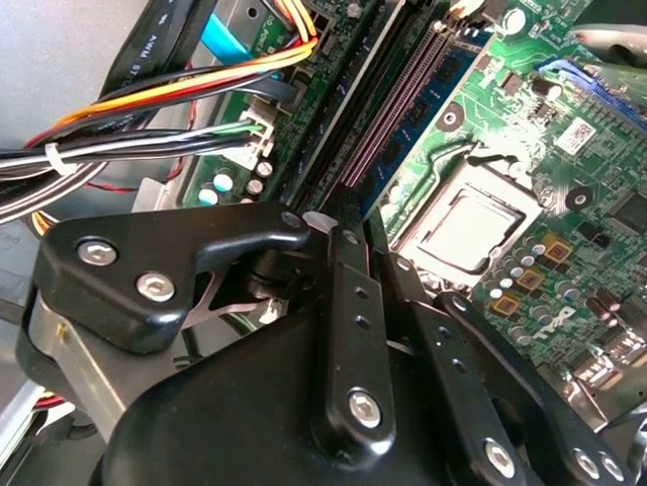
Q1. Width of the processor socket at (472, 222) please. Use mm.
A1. 54 millimeters

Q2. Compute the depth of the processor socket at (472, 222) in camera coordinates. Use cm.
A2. 17.9 centimeters

